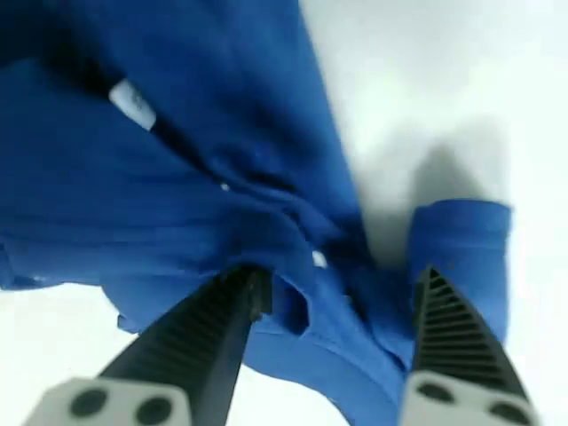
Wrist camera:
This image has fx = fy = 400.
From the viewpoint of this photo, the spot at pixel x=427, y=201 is 18.5 centimeters away.
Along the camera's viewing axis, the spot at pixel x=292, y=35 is 14.3 centimeters out.
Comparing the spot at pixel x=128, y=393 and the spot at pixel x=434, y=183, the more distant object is the spot at pixel x=434, y=183.
